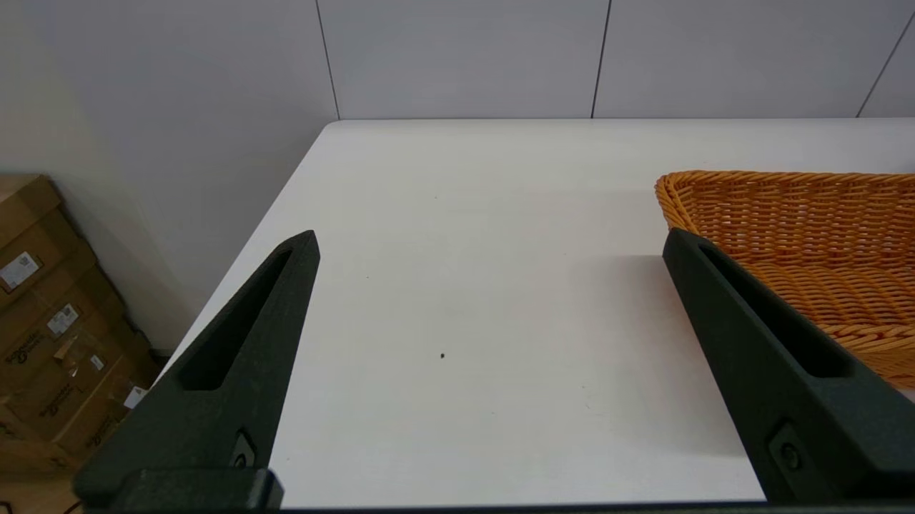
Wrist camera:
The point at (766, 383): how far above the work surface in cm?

22.2cm

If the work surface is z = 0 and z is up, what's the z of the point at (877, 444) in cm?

23.2cm

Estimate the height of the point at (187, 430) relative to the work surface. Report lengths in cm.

23.0cm

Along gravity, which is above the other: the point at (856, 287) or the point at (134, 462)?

The point at (134, 462)

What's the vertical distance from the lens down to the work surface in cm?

29.1cm

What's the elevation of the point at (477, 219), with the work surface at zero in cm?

0.0cm

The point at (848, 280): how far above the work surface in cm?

1.7cm

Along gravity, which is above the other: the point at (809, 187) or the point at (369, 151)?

The point at (809, 187)

